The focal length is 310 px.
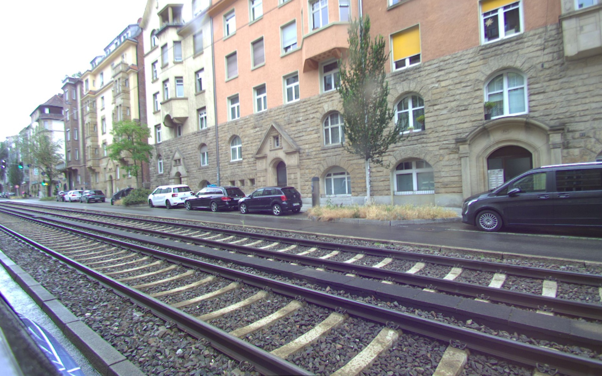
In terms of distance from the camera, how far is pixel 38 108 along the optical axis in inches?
2707

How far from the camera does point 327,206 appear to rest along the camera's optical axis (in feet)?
53.0

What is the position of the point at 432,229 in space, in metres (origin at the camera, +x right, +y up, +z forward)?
(4.51, -1.37, 10.36)

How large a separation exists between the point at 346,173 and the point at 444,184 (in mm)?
5659

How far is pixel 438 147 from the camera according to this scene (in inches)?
580

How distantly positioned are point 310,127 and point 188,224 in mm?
10177

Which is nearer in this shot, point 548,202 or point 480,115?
point 548,202

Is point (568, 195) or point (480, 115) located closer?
point (568, 195)

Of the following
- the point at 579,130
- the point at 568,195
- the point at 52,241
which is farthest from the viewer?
the point at 579,130

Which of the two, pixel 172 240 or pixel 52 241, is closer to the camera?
pixel 172 240

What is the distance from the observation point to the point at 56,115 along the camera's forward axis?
69.6 metres

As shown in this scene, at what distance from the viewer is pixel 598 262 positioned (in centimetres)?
773

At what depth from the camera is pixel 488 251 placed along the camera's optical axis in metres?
9.35

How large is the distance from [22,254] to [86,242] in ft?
6.43

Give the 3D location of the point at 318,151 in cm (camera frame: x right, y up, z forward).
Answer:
(137, 212, 1936)

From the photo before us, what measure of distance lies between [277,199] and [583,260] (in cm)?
1122

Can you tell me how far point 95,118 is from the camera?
148ft

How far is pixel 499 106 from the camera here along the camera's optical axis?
45.3 feet

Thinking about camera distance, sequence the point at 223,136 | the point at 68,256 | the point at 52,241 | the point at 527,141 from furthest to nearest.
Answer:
1. the point at 223,136
2. the point at 527,141
3. the point at 52,241
4. the point at 68,256

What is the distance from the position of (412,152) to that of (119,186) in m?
37.9

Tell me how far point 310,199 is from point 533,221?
12495 millimetres

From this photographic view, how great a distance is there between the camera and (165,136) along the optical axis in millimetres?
32200

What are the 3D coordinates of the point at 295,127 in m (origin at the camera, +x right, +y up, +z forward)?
(-0.03, 3.82, 20.52)
